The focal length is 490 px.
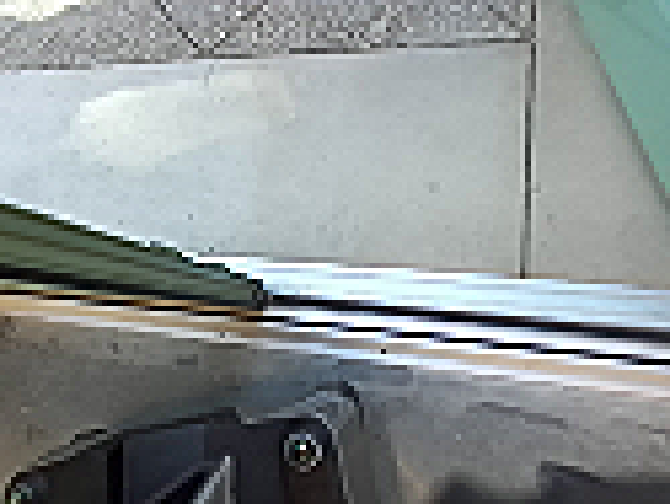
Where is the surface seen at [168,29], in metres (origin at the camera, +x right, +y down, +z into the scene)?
(-0.459, -0.616, 1.321)

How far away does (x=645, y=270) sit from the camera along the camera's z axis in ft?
2.990

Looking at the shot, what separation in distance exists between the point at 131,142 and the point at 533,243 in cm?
102.8

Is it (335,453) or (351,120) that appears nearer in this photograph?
(335,453)

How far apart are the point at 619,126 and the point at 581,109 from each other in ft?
0.256

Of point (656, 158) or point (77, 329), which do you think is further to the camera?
point (77, 329)

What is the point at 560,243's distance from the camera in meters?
0.951

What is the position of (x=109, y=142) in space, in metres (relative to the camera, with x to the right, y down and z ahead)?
(-0.614, -0.301, 1.301)

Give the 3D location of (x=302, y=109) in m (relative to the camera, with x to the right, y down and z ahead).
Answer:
(-0.079, -0.348, 1.180)

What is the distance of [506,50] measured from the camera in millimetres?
1083

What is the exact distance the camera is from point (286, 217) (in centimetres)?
111.8

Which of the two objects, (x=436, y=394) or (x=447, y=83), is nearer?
(x=436, y=394)

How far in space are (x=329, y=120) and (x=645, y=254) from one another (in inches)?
27.97

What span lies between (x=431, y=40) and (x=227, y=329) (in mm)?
805

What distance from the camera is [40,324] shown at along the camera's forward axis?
1225 millimetres

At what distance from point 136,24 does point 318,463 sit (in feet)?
4.128

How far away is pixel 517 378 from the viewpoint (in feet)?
2.833

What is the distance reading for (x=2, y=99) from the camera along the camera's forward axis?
4.623ft

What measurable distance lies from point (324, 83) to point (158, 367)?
0.782 meters

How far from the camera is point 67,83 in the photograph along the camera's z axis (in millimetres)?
1362

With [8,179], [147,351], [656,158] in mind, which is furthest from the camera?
[8,179]

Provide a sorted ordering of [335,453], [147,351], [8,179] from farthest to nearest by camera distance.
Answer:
[8,179], [147,351], [335,453]

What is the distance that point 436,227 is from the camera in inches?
40.39
